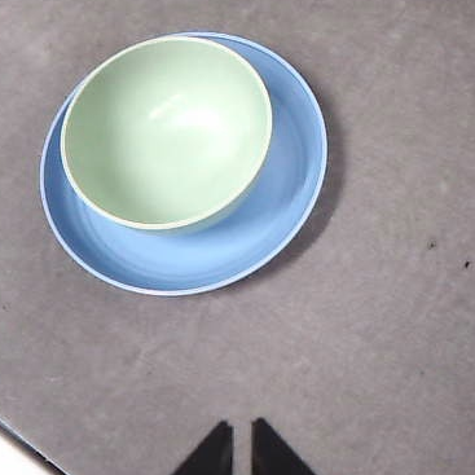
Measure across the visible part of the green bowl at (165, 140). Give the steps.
Actual size ≈ 13.7 cm
Edges: (62, 133), (269, 133)
Apparent size = 269 - 62 = 207 px
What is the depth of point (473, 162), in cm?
41.1
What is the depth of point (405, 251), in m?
0.399
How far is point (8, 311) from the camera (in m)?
0.432
